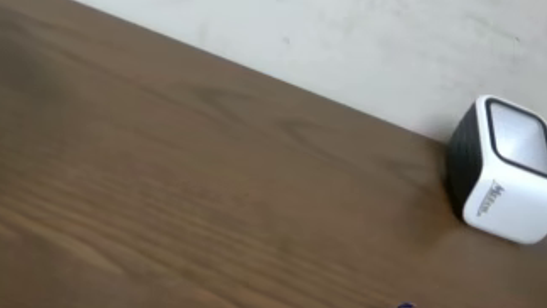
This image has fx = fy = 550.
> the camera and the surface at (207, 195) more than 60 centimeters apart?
No.
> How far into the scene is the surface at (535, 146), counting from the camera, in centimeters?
52
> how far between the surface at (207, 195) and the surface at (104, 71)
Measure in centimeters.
17
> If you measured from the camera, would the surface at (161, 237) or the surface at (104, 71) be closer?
surface at (161, 237)
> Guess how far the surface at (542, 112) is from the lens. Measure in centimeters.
63
